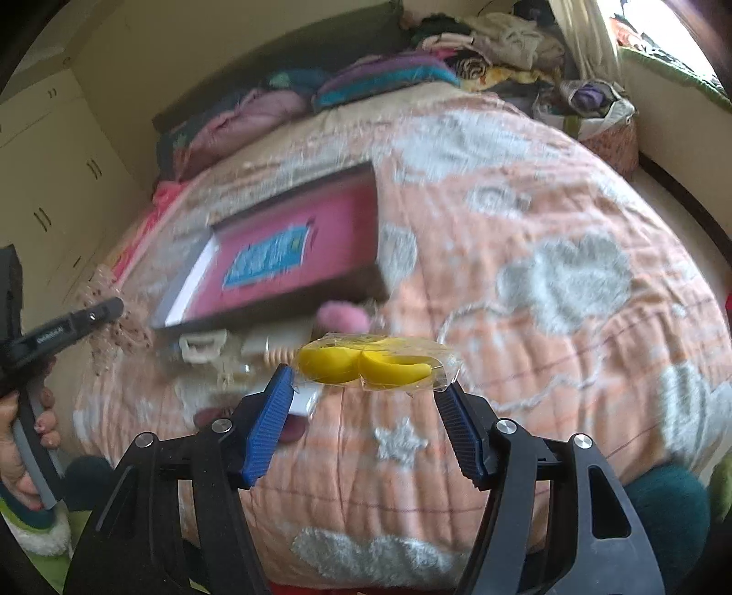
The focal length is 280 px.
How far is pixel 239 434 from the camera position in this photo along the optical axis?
0.217 ft

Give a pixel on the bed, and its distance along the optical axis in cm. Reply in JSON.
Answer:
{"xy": [549, 238], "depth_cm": 21.7}

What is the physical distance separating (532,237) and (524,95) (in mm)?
1543

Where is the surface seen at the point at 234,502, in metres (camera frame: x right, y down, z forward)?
(-0.027, 0.043, 0.043)

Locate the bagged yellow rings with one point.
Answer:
[370, 363]

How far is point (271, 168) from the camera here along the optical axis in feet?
2.020

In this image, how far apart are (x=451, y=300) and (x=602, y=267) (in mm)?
149

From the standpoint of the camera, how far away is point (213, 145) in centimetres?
108.6

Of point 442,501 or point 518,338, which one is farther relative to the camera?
point 518,338

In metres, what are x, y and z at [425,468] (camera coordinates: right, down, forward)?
(0.038, 0.104, 0.148)

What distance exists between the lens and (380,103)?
0.816 metres

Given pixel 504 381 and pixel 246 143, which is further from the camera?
pixel 246 143

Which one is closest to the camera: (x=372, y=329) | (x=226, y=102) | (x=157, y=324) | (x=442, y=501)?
(x=442, y=501)

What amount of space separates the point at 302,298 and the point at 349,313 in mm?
52

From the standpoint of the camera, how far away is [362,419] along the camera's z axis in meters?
0.182

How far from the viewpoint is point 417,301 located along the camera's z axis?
226 millimetres

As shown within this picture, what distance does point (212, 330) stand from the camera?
0.269m

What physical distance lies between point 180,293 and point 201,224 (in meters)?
0.281

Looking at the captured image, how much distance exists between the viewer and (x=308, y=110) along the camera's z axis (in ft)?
3.649
